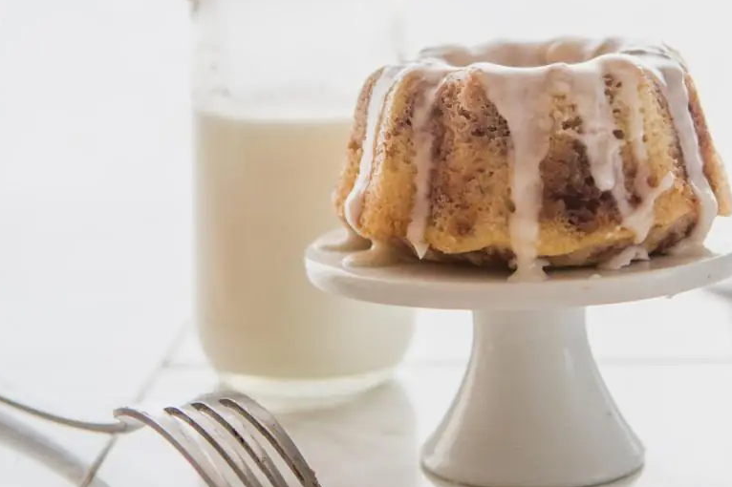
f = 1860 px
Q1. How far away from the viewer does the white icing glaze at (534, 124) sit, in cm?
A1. 46.6 cm

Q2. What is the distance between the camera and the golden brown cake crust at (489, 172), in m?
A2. 0.471 m

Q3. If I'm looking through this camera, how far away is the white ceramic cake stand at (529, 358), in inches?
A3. 19.6 in

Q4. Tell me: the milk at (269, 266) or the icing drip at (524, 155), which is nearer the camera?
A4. The icing drip

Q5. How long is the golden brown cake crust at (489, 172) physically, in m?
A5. 0.097 m

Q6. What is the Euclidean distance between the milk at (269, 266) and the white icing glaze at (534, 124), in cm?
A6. 12.4 cm

